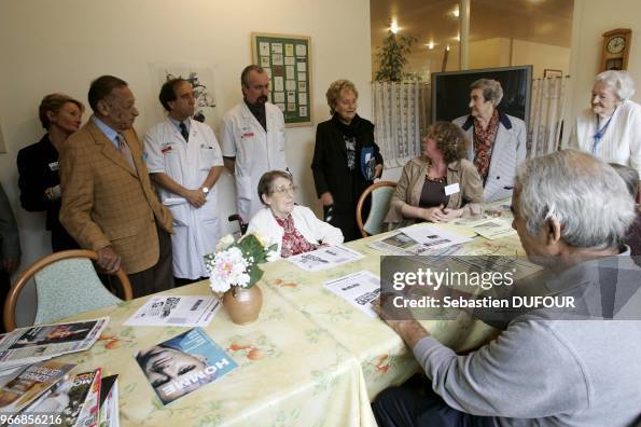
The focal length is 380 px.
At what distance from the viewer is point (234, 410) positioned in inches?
32.5

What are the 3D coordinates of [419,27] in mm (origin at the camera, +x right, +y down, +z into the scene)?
(1154, -2162, 4411)

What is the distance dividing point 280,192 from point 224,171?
1287mm

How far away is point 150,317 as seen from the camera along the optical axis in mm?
1239

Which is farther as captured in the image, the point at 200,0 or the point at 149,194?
the point at 200,0

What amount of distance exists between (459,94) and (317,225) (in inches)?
109

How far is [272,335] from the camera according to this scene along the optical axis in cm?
110

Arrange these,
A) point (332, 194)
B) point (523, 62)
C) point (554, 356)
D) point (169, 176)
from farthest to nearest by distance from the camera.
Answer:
point (523, 62), point (332, 194), point (169, 176), point (554, 356)

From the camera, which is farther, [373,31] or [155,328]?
[373,31]

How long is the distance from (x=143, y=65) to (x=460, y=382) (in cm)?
276

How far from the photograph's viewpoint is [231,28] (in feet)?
9.60

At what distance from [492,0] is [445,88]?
135 cm

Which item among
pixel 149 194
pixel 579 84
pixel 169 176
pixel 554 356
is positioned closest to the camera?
pixel 554 356

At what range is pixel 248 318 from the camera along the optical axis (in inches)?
45.7

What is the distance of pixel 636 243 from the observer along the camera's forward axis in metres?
1.30

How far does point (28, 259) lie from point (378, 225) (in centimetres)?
231

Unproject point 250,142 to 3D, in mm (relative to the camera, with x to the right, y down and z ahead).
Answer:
(-526, -530, 2846)

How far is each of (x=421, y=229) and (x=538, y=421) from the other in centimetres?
123

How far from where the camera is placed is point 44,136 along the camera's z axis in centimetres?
226

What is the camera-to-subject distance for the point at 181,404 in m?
0.85

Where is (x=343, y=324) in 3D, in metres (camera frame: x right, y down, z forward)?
(0.07, 0.34, 1.15)

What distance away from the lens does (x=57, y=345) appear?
109 centimetres

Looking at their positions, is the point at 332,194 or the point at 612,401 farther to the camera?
the point at 332,194
